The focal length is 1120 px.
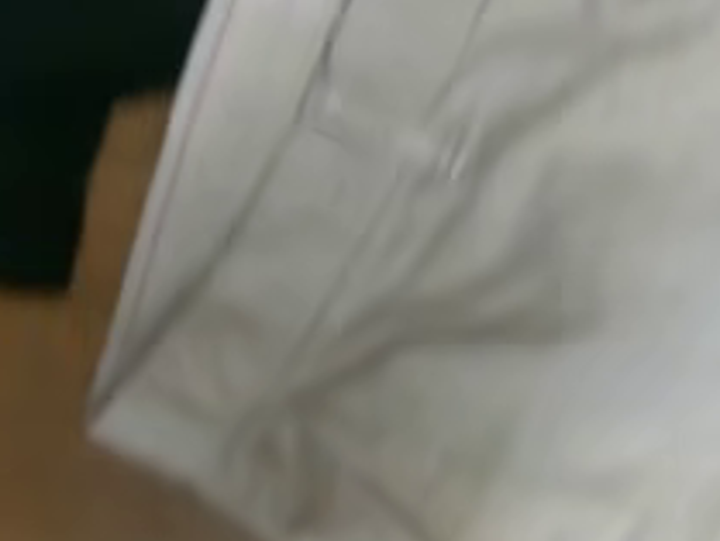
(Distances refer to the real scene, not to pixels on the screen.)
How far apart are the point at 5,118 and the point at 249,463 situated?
0.143 m

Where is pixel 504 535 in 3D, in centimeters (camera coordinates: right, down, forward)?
(5.0, 9.2, 38.7)

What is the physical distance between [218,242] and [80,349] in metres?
0.062

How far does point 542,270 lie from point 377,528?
0.351 ft

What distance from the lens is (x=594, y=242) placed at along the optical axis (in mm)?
372

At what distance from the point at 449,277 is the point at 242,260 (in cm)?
7.0

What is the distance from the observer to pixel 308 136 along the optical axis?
14.78 inches

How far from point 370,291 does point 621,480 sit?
107 millimetres

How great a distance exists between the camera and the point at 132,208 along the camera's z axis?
0.383 m

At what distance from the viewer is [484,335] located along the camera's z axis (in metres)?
0.379

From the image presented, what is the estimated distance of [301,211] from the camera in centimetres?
37.9

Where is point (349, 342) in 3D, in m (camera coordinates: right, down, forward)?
(-0.004, 0.025, 0.383)

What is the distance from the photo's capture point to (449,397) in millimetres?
382

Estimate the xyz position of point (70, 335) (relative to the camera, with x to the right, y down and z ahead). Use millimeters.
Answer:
(-101, 23, 390)

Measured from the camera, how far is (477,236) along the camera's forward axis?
0.375 meters

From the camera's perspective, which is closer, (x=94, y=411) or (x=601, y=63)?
(x=601, y=63)

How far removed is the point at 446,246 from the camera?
1.234ft

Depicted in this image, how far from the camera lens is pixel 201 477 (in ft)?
1.288

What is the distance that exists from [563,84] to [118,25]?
0.146m
